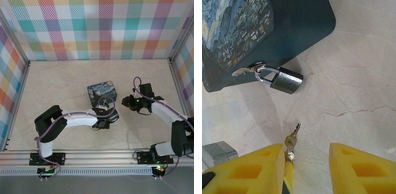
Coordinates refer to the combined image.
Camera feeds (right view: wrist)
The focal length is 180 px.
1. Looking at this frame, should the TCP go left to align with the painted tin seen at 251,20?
yes
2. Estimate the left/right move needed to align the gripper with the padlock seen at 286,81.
left: 2.1 cm
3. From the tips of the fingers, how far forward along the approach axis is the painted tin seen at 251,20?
about 6.9 cm
